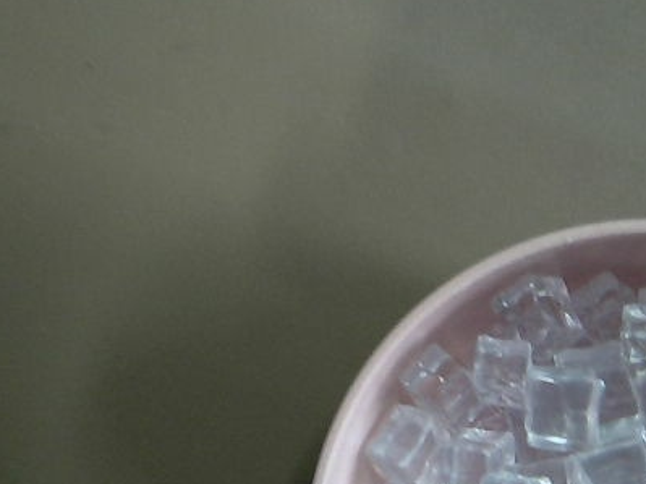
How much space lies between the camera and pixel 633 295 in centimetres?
27.3

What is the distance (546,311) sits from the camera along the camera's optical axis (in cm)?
26.9

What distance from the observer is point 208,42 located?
324 millimetres

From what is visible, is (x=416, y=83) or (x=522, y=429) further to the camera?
(x=416, y=83)

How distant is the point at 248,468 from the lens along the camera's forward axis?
32.4 centimetres

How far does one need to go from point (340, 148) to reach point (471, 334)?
3.85 inches

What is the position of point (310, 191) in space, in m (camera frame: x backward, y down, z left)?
(-0.322, -0.022, 0.006)

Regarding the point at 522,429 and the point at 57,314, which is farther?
the point at 57,314

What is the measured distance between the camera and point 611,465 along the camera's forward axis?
24.9 cm

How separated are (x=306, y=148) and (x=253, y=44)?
51 mm

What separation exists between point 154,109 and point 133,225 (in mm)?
52

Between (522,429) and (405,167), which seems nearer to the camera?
(522,429)

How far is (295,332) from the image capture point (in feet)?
1.06

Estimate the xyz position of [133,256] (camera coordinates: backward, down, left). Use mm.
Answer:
(-327, 6, 83)

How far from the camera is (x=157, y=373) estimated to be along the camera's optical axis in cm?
32.7

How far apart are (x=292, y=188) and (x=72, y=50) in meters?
0.12

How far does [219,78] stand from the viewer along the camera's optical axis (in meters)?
0.32

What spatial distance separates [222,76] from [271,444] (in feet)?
0.53

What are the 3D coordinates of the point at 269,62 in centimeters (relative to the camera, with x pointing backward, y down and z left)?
(-32.2, -7.8, 2.3)

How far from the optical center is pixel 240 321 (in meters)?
0.32

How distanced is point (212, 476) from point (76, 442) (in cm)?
6.2
